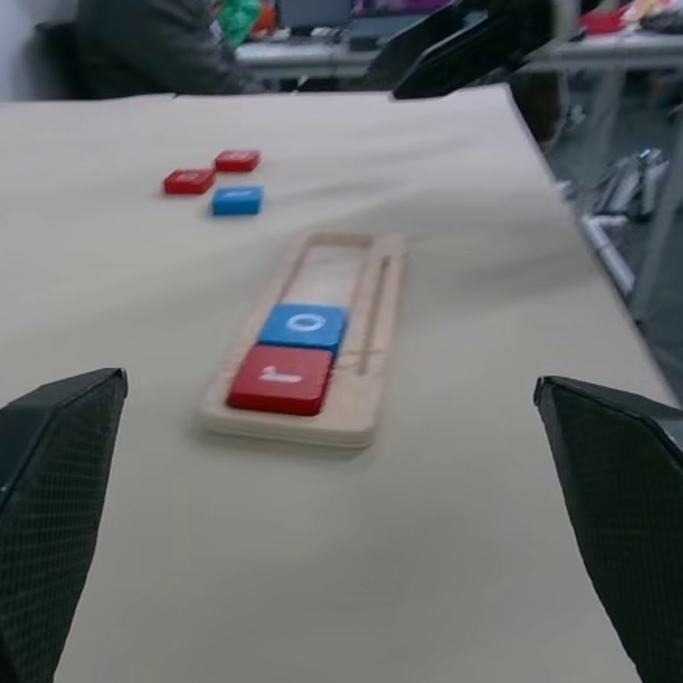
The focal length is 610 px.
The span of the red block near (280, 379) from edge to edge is 3.1 cm.
